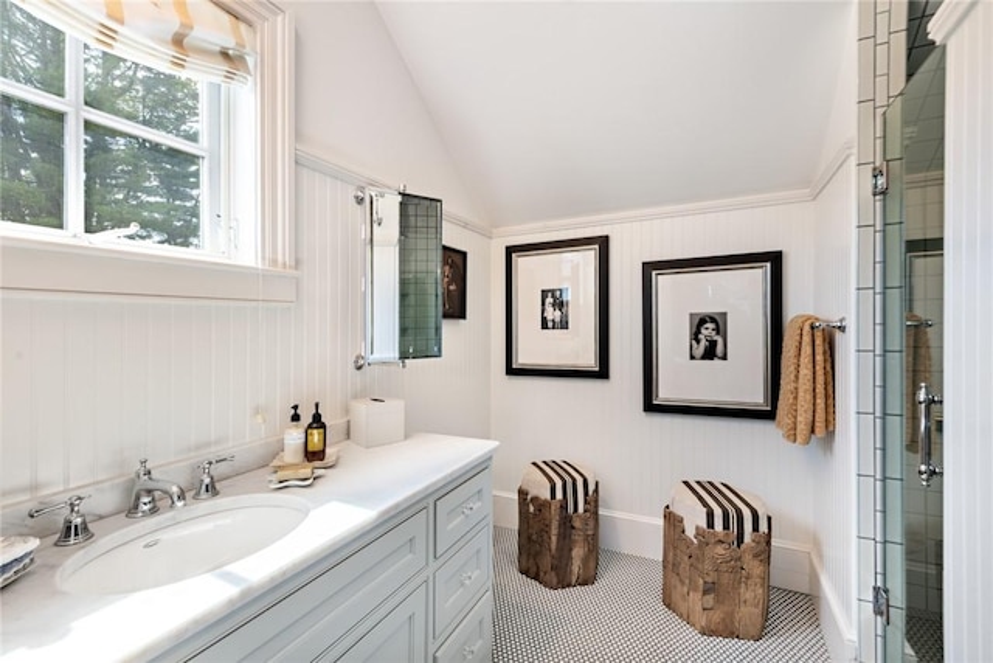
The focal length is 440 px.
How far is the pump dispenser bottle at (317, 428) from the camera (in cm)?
140.2
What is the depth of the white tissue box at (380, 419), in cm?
167.5
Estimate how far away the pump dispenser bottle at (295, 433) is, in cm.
135.7
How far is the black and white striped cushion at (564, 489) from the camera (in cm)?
222.3
